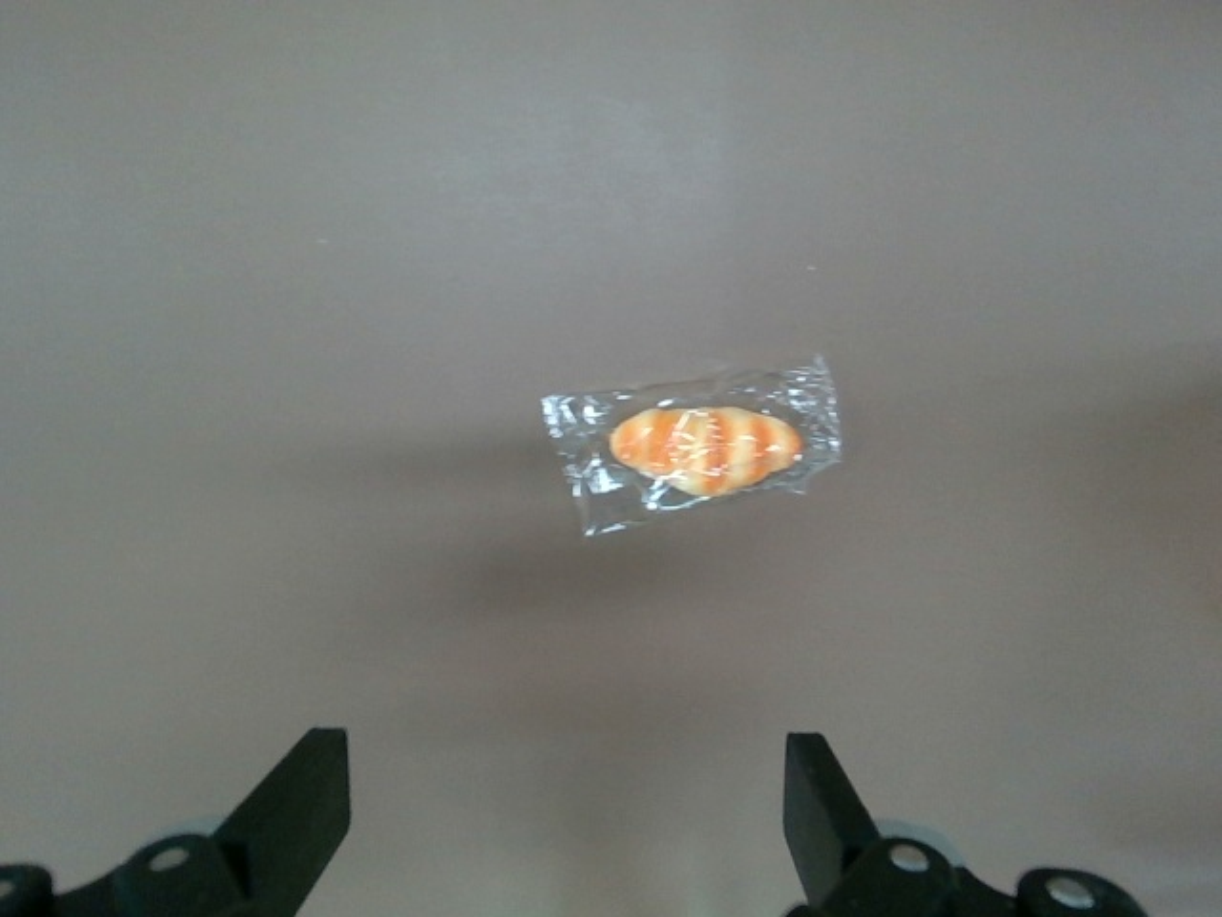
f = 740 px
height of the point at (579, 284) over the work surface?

about 0.0 cm

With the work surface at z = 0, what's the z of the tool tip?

about 37.4 cm

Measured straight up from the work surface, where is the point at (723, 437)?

about 3.3 cm

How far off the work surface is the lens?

about 52.3 cm

